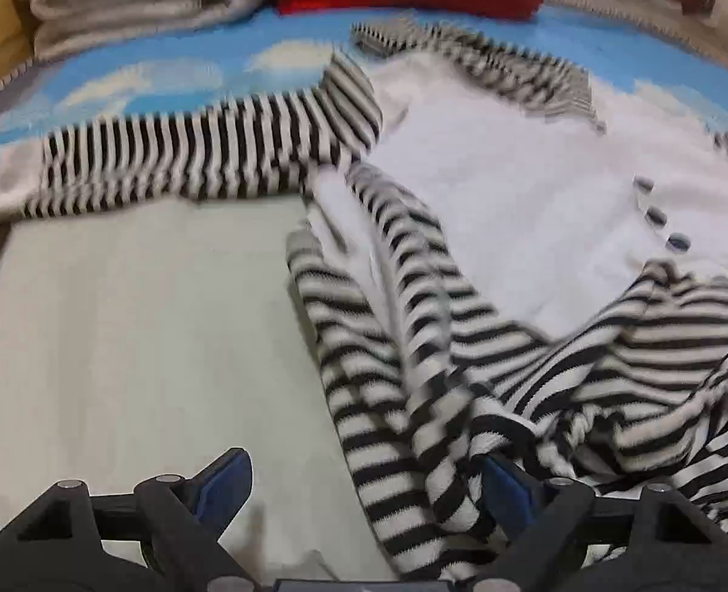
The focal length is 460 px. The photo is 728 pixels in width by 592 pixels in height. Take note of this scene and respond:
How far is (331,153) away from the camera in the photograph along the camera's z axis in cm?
34.3

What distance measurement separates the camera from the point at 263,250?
0.290m

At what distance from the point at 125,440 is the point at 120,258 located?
14.4 centimetres

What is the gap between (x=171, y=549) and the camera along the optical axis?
0.064 meters

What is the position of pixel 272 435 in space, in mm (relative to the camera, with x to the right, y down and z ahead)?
(-44, 65, 204)

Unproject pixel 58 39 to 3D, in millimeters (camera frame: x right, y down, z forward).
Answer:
(-684, -606, 728)

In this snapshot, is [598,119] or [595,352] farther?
[598,119]

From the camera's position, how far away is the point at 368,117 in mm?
381

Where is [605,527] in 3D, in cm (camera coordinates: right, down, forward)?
(5.3, 4.9, 7.8)

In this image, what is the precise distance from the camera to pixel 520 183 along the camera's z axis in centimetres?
33.5

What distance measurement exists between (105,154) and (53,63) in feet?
2.219

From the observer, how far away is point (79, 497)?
0.076 metres

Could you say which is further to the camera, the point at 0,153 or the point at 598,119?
the point at 598,119

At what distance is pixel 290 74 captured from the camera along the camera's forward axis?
512mm

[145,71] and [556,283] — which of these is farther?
[145,71]

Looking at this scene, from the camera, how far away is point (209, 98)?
0.473 metres

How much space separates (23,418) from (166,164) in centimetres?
24.5

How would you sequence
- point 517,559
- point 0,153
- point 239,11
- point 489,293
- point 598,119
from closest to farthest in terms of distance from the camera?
point 517,559 < point 489,293 < point 0,153 < point 598,119 < point 239,11

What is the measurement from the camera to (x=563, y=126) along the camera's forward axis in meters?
0.405

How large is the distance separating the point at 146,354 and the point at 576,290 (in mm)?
258

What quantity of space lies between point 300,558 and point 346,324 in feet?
0.350

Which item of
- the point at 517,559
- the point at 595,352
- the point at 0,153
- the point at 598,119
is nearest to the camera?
the point at 517,559

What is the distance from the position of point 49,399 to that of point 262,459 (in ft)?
0.449
